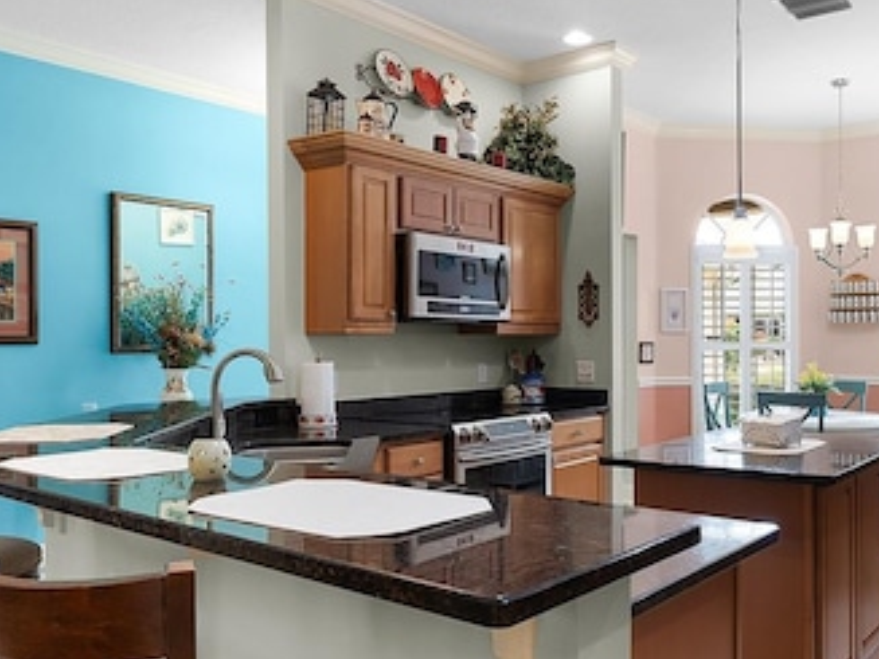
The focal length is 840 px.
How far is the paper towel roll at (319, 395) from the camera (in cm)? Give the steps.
Endpoints: (317, 359), (317, 430)
True span ~ 31.5 cm
Span in the image = 430 - 359 = 71 px
Distance from the camera = focal length * true span / span in the image = 840 * 31.5 / 71 = 372.7 cm
